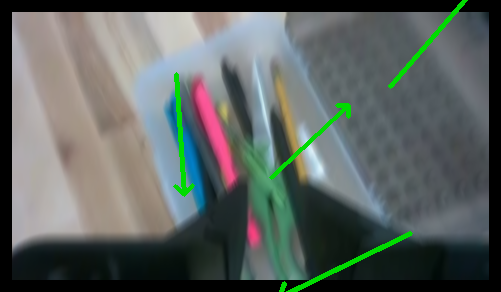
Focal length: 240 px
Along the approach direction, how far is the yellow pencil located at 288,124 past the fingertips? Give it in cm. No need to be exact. 10 centimeters
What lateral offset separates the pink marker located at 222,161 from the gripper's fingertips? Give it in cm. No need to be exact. Left by 3 centimeters
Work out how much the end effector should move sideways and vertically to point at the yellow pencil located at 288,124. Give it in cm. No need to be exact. Right by 2 centimeters / up by 0 centimeters
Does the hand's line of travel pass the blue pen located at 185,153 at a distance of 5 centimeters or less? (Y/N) N
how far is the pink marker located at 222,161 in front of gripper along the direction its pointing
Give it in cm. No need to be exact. 7 centimeters
